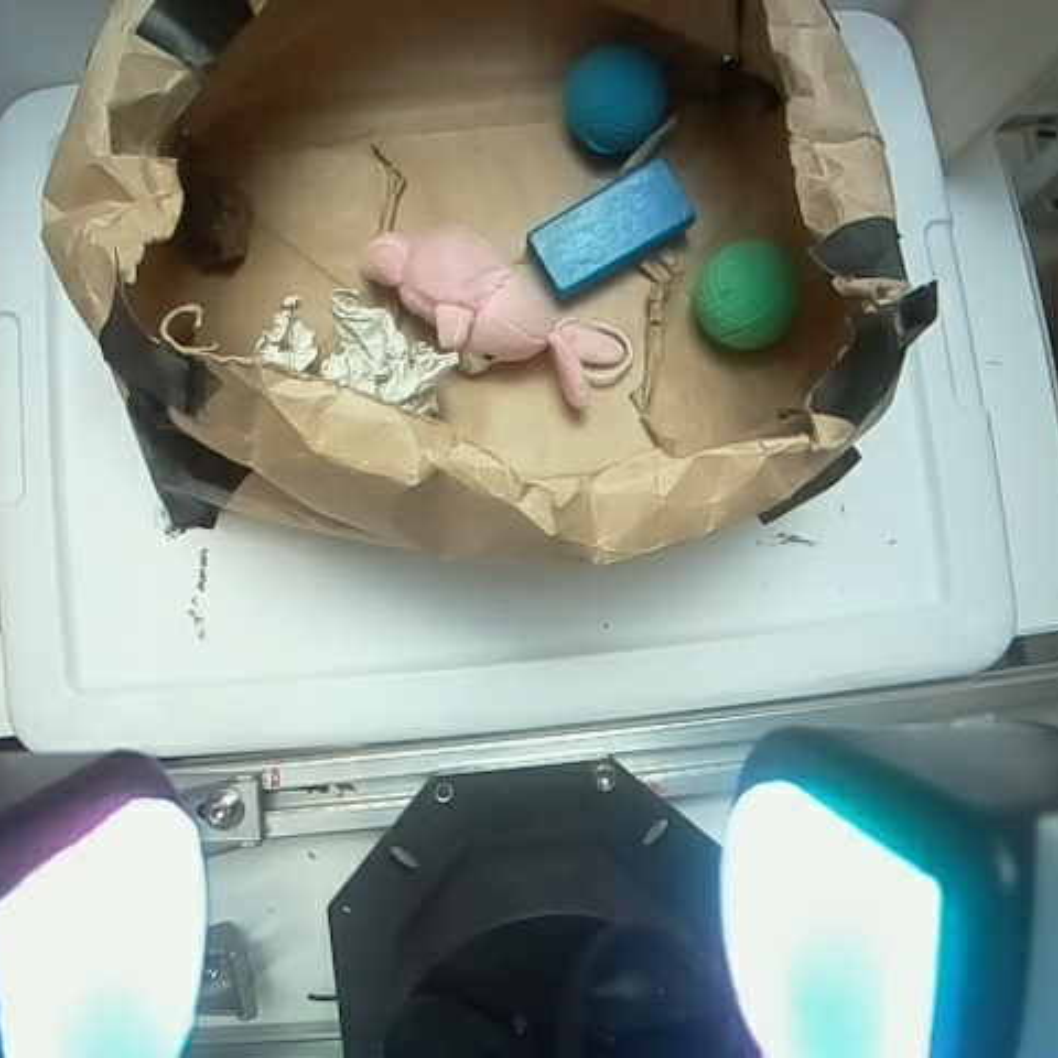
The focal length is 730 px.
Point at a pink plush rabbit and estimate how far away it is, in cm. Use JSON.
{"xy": [470, 298], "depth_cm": 29.3}
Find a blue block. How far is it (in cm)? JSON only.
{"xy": [611, 228], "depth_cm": 29.4}
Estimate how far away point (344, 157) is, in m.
0.32
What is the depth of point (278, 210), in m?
0.31
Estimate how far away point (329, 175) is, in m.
0.31
